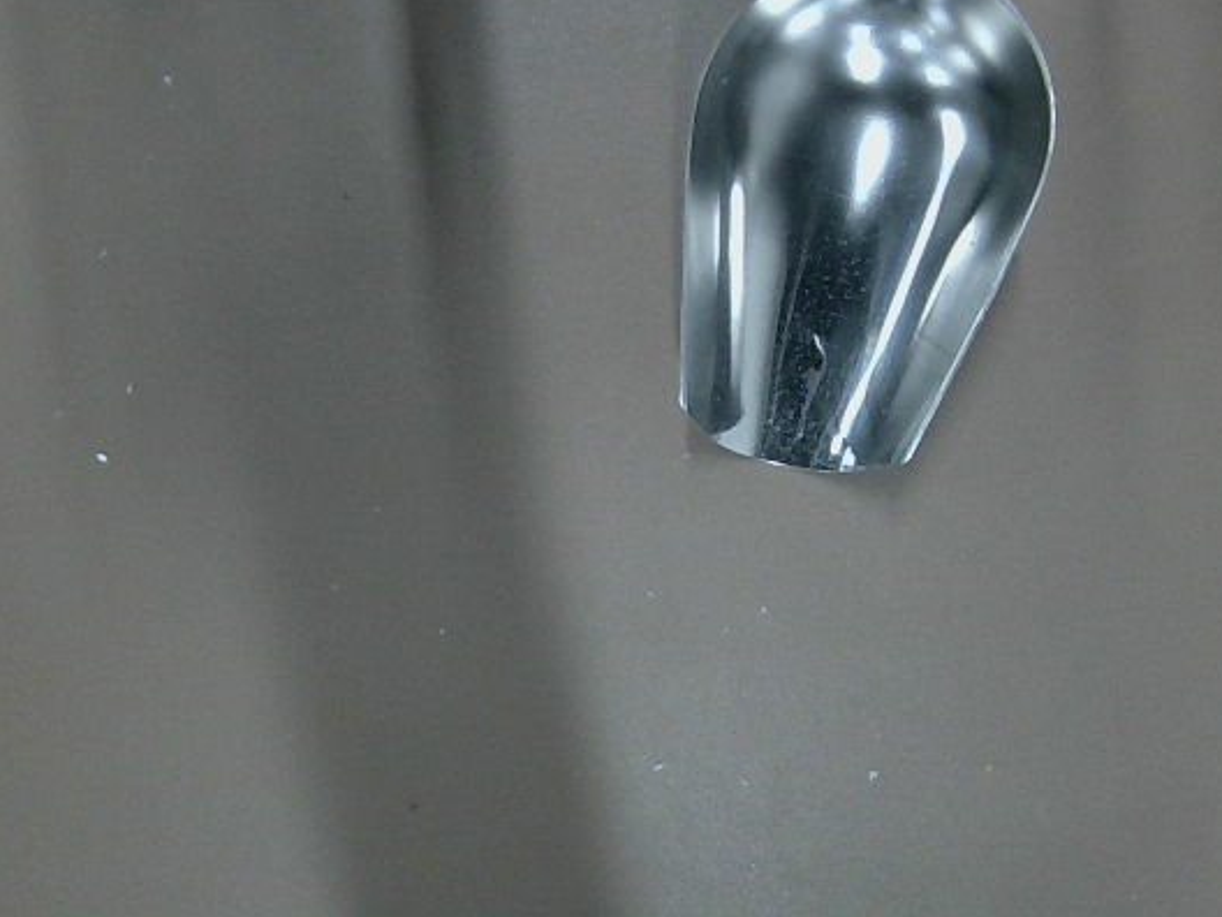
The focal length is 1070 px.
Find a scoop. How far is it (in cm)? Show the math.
Pixel: (871, 151)
Opposite edges: (695, 128), (1041, 180)
Size in pixels = √((1041 - 695)² + (180 - 128)²) = 350 px
Actual size ≈ 9.8 cm
Distance from the camera = focal length × actual size / size in pixels = 1070 × 9.8 / 350 = 30.0 cm
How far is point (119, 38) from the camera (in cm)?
32.6
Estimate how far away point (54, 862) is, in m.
0.345
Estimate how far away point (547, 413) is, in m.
0.334
